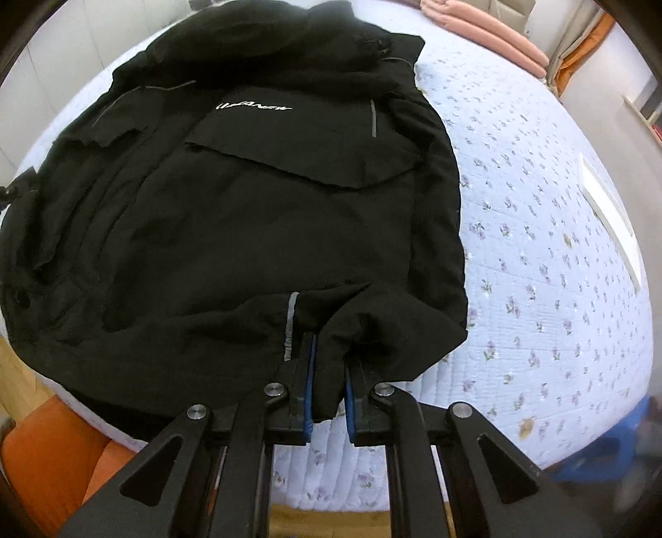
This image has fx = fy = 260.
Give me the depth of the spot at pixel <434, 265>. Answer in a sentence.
The camera is 0.153 m from the spot at pixel <434, 265>.

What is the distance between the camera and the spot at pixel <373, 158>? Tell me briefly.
Looks like 0.183 m.

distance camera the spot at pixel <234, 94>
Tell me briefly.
0.195 m.

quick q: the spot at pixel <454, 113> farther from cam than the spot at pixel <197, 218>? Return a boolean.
True

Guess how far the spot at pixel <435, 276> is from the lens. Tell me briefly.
Around 0.151 m.

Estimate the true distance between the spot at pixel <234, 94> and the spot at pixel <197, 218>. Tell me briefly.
0.148 m or so.

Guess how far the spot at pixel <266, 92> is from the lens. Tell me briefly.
Looks like 0.203 m.

